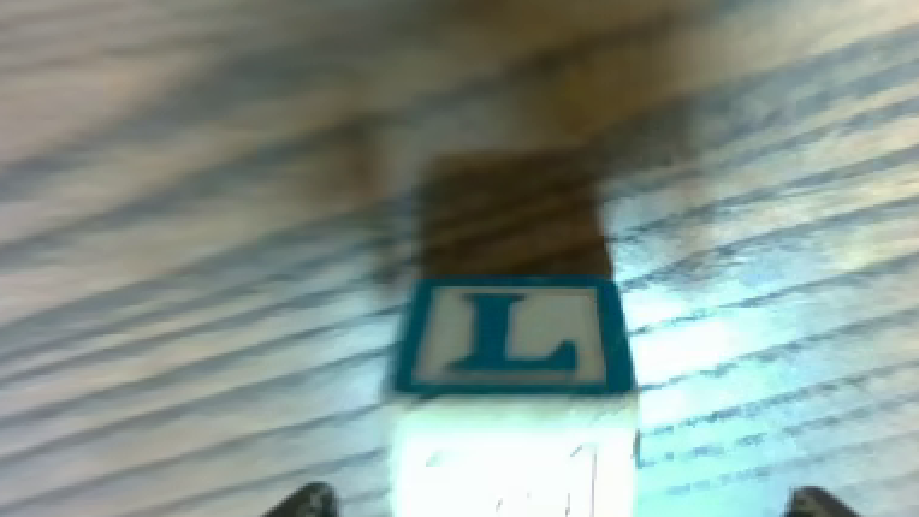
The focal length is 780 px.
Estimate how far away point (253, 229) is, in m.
0.110
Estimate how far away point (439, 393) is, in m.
0.090
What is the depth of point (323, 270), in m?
0.113
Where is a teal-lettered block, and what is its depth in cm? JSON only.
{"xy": [508, 333], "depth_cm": 10.1}
